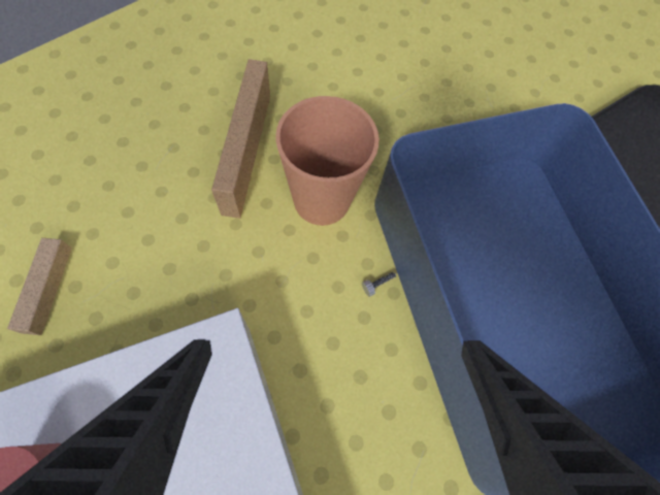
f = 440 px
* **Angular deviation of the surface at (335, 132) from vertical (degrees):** 7
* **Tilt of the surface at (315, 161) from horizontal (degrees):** 83
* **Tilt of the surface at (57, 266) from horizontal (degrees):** 89
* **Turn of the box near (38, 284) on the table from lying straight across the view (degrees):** 85
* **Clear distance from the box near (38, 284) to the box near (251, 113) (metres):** 0.13
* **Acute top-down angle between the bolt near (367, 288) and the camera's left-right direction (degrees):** 29
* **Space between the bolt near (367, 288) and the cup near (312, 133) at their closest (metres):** 0.06
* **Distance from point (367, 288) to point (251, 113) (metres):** 0.18
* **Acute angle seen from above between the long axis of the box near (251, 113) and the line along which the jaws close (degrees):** 82
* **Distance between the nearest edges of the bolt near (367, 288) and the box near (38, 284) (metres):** 0.25
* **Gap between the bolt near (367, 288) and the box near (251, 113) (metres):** 0.12
